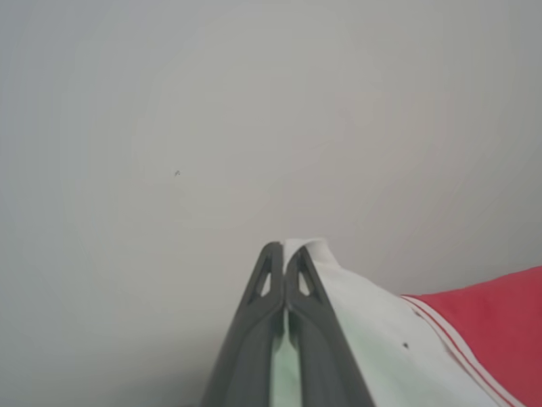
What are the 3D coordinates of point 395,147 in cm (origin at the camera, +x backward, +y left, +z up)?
(-36.4, -13.9, 6.3)

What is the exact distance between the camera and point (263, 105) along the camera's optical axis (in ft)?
1.058

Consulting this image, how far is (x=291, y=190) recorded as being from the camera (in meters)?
0.369

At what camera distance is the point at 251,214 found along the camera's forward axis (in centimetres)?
38.2

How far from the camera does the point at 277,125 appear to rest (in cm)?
33.2

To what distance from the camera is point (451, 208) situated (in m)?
0.420

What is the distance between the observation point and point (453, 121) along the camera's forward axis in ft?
1.213

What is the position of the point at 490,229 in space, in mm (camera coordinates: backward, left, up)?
(-450, -310, -37)

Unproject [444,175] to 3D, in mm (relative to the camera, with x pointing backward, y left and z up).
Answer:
(-386, -207, 34)

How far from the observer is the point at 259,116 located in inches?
12.86

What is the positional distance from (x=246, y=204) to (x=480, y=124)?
0.291 m

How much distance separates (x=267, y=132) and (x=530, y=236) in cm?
42.6

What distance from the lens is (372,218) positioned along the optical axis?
1.344 ft

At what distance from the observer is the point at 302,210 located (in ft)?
1.261
